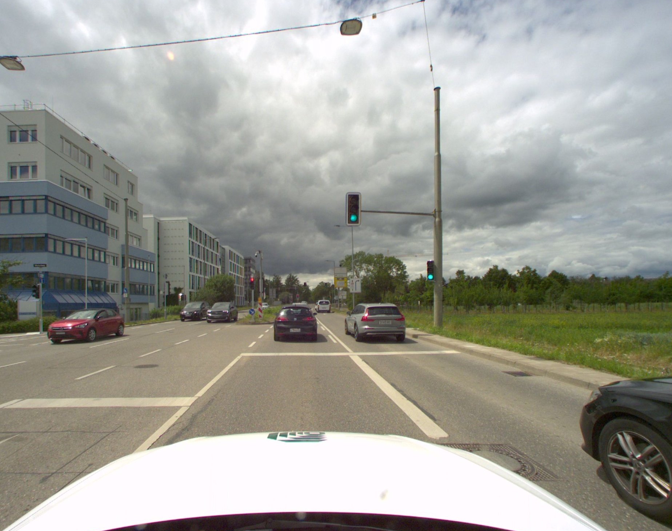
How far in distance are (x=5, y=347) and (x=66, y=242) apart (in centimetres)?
2592

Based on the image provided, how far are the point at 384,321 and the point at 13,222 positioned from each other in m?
37.7

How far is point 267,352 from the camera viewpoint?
10.5 m

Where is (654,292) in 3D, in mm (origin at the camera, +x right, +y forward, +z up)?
(44800, 56473, -4202)

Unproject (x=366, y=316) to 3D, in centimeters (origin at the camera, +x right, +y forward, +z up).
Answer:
(106, 1306, -188)

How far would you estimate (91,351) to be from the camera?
1087cm

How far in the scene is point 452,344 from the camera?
11524mm

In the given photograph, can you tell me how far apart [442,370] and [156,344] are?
33.4ft

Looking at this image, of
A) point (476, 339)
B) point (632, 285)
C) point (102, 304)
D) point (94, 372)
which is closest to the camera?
point (94, 372)

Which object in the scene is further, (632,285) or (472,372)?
(632,285)

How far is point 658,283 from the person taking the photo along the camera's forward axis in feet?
198

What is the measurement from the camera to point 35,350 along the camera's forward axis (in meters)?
11.4

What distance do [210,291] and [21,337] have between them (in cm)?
2718

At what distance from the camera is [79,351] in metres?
10.9

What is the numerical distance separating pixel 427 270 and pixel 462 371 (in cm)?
890

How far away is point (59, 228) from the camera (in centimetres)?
3278

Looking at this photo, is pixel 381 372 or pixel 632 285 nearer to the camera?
pixel 381 372

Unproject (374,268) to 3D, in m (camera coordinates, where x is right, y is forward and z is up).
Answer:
(7.53, 76.16, -0.93)

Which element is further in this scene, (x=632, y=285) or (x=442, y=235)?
(x=632, y=285)

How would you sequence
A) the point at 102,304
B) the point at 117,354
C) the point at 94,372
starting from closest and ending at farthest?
the point at 94,372, the point at 117,354, the point at 102,304

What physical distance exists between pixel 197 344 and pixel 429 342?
8451 millimetres

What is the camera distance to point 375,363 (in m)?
8.62

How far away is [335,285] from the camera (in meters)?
61.4
